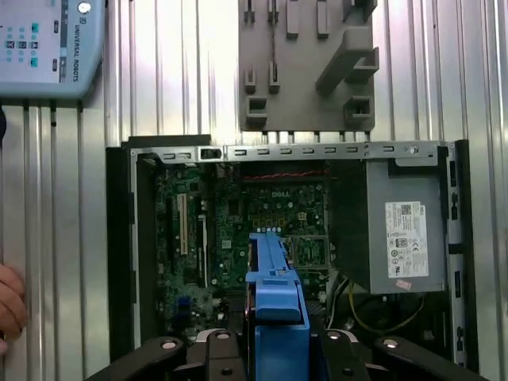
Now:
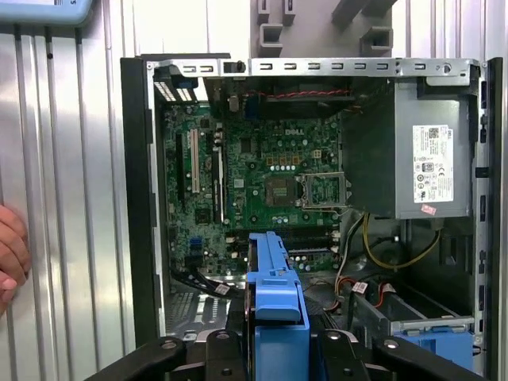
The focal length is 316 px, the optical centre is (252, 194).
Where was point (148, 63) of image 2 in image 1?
[132, 150]
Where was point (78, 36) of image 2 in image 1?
[80, 105]
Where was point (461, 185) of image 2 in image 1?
[436, 260]
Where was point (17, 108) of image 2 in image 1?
[21, 173]
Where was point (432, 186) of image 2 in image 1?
[406, 261]
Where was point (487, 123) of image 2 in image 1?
[458, 201]
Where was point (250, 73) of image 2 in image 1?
[225, 158]
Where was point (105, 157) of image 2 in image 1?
[100, 218]
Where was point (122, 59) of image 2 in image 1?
[108, 149]
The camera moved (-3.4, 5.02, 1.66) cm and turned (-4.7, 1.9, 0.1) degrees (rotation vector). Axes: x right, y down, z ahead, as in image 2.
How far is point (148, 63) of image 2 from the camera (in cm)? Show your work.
Same point in image 1: (132, 150)
Lens distortion: small
Corrected for the turn = (132, 150) rotated by (4.7, -1.9, -0.1) degrees = (118, 123)
Parallax in y = 123 - 63 = 60 px
Pixels from centre = 123 - 194 = -71 px
Depth = (focal length * move down - pixels from centre * move ahead) / parallax = (316 * 5.02 - (-71) * 1.66) / 60 = (1586.32 - (-117.86)) / 60 = 1704.18 / 60 = 28.4 cm
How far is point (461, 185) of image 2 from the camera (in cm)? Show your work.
Same point in image 1: (436, 260)
Lens distortion: small
Corrected for the turn = (436, 260) rotated by (4.7, -1.9, -0.1) degrees = (420, 232)
Parallax in y = 232 - 185 = 47 px
Pixels from centre = 232 - 194 = 38 px
Depth = (focal length * move down - pixels from centre * move ahead) / parallax = (316 * 5.02 - 38 * 1.66) / 47 = (1586.32 - 63.08) / 47 = 1523.24 / 47 = 32.4 cm
